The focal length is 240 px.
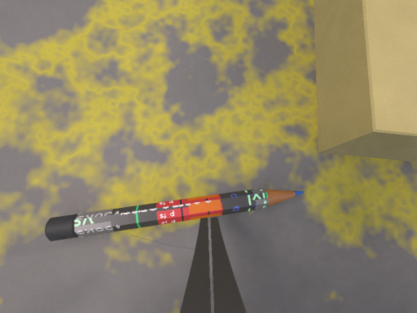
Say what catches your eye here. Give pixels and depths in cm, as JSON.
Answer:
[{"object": "pencil", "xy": [162, 213], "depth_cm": 11.3}]

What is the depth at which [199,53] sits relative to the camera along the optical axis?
144 millimetres

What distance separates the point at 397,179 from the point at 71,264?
18.6 centimetres

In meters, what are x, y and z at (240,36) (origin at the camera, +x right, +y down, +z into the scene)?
(0.020, -0.076, 0.150)

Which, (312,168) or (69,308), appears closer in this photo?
(69,308)

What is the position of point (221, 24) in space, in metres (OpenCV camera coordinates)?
(0.008, -0.084, 0.150)

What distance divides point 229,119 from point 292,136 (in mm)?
39

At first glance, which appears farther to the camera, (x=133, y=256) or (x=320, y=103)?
(x=320, y=103)

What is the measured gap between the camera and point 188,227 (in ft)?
0.40

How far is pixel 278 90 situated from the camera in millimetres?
145

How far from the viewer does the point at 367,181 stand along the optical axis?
0.14 metres

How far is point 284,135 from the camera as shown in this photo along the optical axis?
13.9 centimetres

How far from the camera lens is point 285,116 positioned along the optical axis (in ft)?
0.47

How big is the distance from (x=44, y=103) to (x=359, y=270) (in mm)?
194

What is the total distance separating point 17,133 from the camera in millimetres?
123

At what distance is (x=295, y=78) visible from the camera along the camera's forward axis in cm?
14.8

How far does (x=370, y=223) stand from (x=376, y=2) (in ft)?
0.38

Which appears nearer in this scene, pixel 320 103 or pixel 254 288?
pixel 254 288
